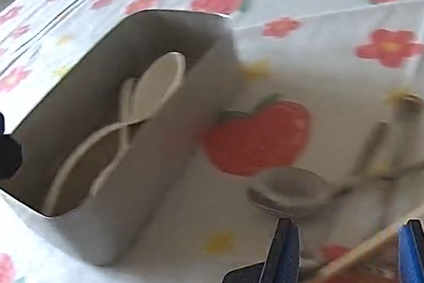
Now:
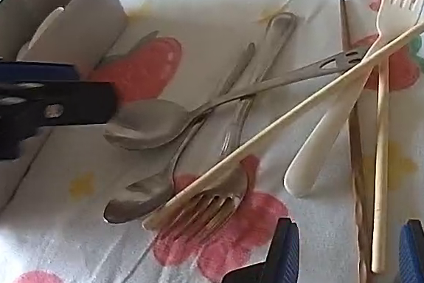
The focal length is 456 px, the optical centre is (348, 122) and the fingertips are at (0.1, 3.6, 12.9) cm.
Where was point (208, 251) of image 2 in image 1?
out of view
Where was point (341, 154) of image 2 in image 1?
out of view
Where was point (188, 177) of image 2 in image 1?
[339, 248]
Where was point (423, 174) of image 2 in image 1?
out of view
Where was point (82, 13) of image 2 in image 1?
[214, 71]
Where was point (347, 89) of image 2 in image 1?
out of view
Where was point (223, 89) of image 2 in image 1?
[359, 165]
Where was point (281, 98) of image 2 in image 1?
[419, 182]
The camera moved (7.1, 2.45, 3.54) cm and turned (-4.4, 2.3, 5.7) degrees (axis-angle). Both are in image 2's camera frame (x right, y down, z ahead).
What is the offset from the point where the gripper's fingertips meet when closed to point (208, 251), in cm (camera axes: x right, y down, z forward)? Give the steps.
Match in image 1: out of view, so can't triangulate
Depth by eye ≈ 19.2 cm
Right of the camera ≈ -6.3 cm
Down from the camera ≈ 5.8 cm
From the fingertips = (right, down, depth) - fingertips = (-6.3, 5.8, 19.2) - (0.1, 3.6, 12.9) = (-6.4, 2.2, 6.3) cm
Between the fingers? no
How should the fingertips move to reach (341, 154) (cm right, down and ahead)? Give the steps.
Match in image 1: out of view, so can't triangulate
Depth by eye ≈ 21.8 cm
Right of the camera = (x - centre x) * depth / focal length = (341 - 348) * 21.8 / 456 = -0.3 cm
Down from the camera = (y - centre y) * depth / focal length = (154 - 122) * 21.8 / 456 = 1.5 cm
From the fingertips = (right, down, depth) - fingertips = (-0.3, 1.5, 21.8) - (0.1, 3.6, 12.9) = (-0.4, -2.1, 8.9) cm
Between the fingers? no
